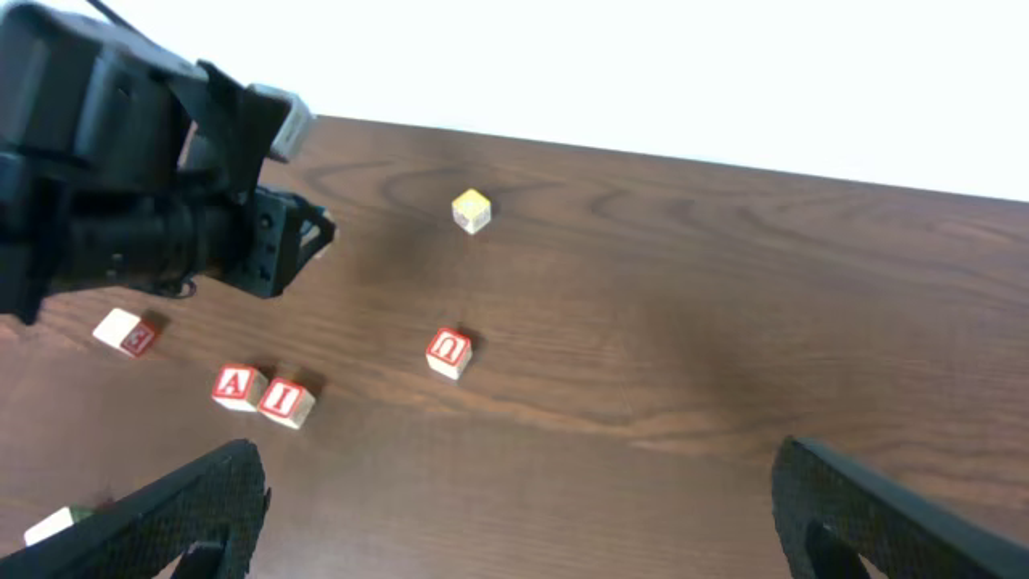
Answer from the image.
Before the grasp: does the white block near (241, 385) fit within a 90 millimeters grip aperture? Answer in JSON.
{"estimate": true}
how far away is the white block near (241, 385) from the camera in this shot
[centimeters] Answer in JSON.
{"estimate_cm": 45}
